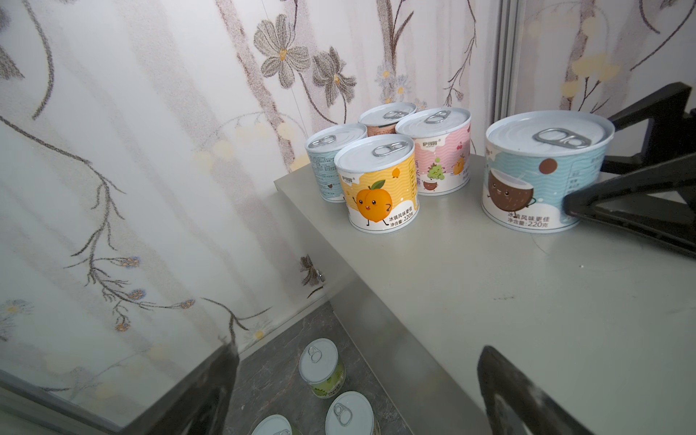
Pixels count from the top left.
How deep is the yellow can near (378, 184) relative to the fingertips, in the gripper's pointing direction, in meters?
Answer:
0.130 meters along the approach axis.
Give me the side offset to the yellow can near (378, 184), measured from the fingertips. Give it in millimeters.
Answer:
My estimate is 21 millimeters right.
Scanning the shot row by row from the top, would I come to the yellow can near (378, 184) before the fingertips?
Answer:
Yes.
